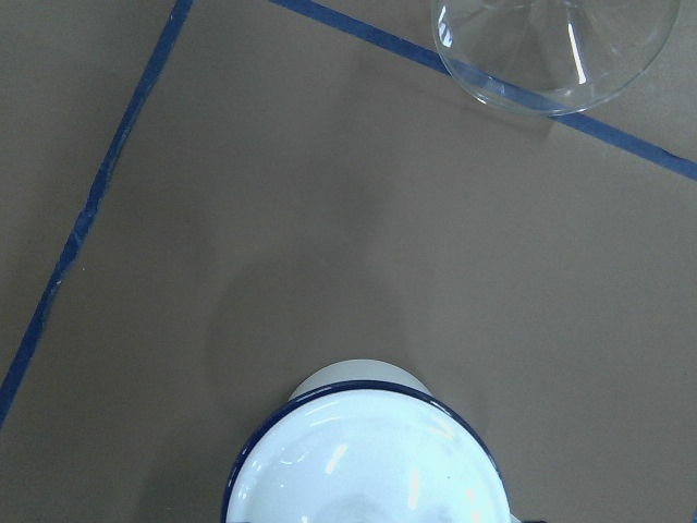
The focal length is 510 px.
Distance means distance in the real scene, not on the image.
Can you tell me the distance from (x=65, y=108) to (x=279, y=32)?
0.443 ft

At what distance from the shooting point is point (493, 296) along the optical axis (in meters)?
0.29

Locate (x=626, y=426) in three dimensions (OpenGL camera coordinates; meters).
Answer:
(0.160, -0.094, -0.290)

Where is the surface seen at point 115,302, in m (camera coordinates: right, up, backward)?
(-0.137, -0.023, -0.297)

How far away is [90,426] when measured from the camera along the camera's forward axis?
0.29 metres

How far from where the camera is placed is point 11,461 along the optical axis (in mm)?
295

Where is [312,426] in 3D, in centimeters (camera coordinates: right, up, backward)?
(-1.3, -6.0, -18.6)

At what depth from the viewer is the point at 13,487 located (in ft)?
0.96

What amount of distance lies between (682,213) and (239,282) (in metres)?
0.26

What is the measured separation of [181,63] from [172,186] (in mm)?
74

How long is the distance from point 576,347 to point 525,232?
0.07 metres

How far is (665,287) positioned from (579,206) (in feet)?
0.22

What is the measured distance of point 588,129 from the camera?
0.971ft

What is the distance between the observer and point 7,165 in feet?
0.98

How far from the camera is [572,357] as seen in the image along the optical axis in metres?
0.29

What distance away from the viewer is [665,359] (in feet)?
0.95

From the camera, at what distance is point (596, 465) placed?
290mm

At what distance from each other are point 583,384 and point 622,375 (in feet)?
0.08
